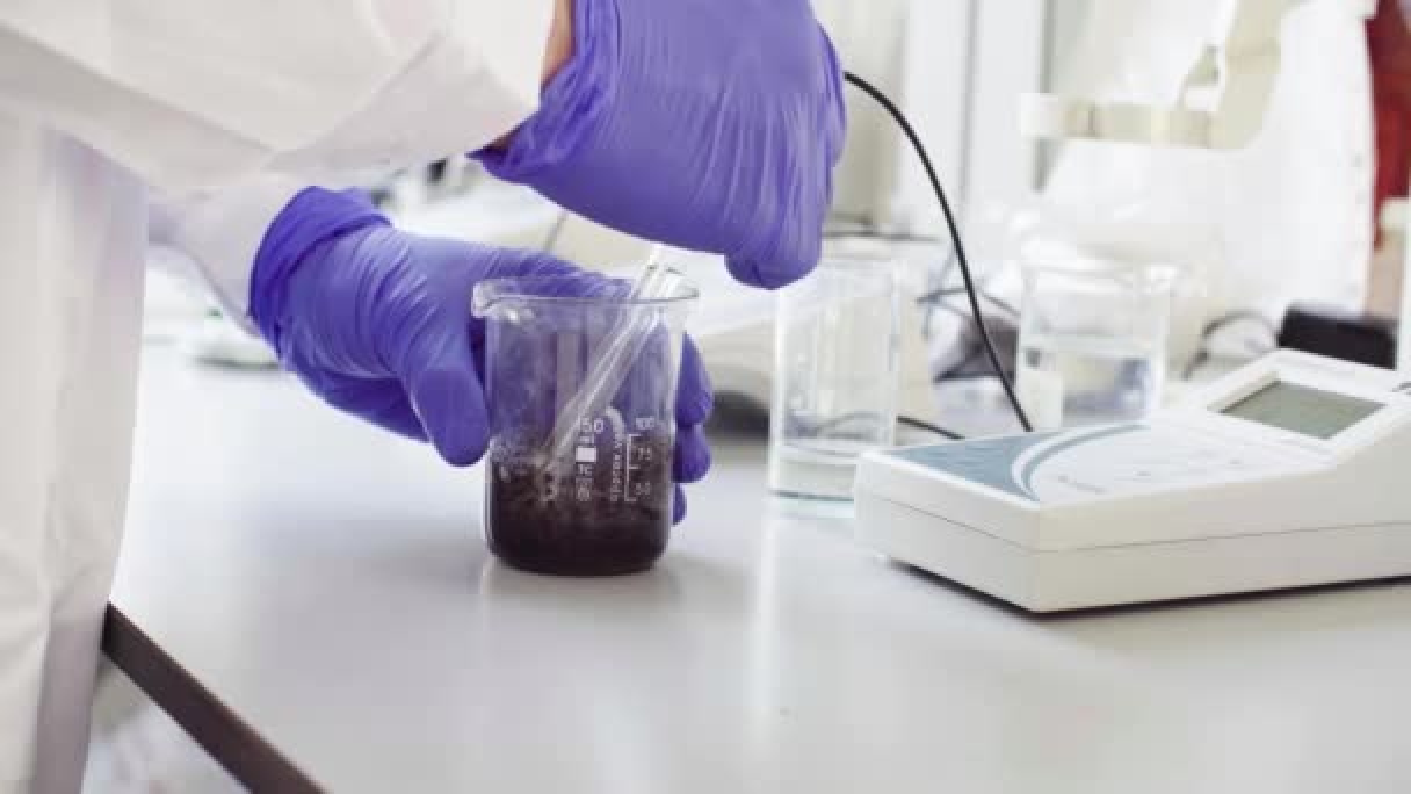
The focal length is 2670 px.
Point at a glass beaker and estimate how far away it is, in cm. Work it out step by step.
Pixel: (609, 444)
Opposite edges: (576, 277), (581, 574)
Size in pixels = sqrt((581 - 576)^2 + (574 - 277)^2) = 297 px
Physical size ≈ 9.3 cm
Depth = focal length * physical size / size in pixels = 2670 * 9.3 / 297 = 83.6 cm
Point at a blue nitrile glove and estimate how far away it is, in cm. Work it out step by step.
Pixel: (409, 323)
Opposite edges: (256, 263), (706, 449)
Size in pixels = sqrt((706 - 256)^2 + (449 - 263)^2) = 487 px
Physical size ≈ 16.8 cm
Depth = focal length * physical size / size in pixels = 2670 * 16.8 / 487 = 92.1 cm
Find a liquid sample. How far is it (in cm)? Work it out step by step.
Pixel: (581, 507)
Opposite edges: (486, 518), (671, 495)
Size in pixels = sqrt((671 - 486)^2 + (518 - 495)^2) = 186 px
Physical size ≈ 5.8 cm
Depth = focal length * physical size / size in pixels = 2670 * 5.8 / 186 = 83.3 cm
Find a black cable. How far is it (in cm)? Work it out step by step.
Pixel: (954, 235)
Opposite edges: (848, 73), (1029, 430)
Size in pixels = sqrt((1029 - 848)^2 + (430 - 73)^2) = 400 px
Physical size ≈ 14.5 cm
Depth = focal length * physical size / size in pixels = 2670 * 14.5 / 400 = 96.8 cm
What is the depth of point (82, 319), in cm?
79.7
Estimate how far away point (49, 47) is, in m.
0.707
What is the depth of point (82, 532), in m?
0.793
